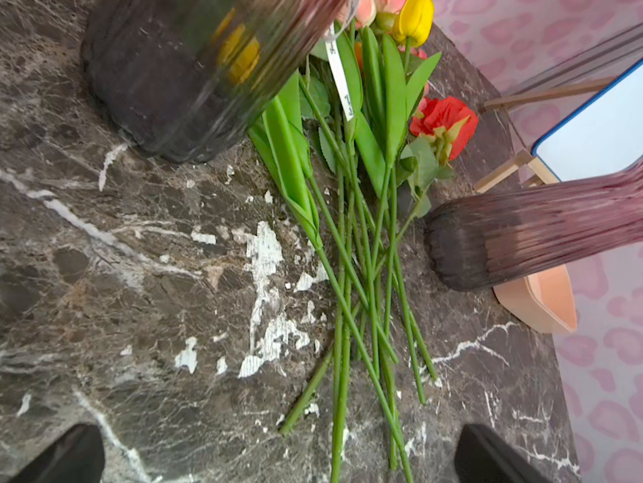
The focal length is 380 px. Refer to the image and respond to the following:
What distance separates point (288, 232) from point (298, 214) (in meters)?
0.018

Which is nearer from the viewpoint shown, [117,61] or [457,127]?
[117,61]

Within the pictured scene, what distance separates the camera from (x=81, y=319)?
0.179 m

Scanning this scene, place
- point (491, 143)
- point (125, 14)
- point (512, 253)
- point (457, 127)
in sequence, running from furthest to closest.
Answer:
point (491, 143) > point (457, 127) > point (512, 253) > point (125, 14)

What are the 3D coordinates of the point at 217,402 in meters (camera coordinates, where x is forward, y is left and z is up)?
(0.224, 0.064, -0.090)

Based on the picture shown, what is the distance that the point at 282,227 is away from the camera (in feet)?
0.962

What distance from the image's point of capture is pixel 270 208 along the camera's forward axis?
0.944 ft

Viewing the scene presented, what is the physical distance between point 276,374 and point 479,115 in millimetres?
603

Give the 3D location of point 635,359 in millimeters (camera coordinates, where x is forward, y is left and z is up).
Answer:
(724, -533, -188)

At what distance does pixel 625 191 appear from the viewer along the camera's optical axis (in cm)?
35.8

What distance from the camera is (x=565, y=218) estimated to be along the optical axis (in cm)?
38.8

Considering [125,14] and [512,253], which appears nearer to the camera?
[125,14]

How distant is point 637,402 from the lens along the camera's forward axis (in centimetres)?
71.6

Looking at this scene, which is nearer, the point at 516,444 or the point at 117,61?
the point at 117,61

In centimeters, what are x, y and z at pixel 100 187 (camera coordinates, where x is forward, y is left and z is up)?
(19.8, 12.4, 2.8)

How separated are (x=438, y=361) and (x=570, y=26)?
66.1cm

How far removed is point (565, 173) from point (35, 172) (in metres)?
0.646

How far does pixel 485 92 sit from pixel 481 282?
0.450 meters

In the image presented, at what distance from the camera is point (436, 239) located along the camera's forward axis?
44.5 cm

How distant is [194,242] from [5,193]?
10.0 centimetres

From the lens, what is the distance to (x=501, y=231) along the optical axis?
417 mm

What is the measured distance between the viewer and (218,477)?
21.6cm

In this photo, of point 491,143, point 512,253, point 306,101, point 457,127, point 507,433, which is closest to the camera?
point 306,101
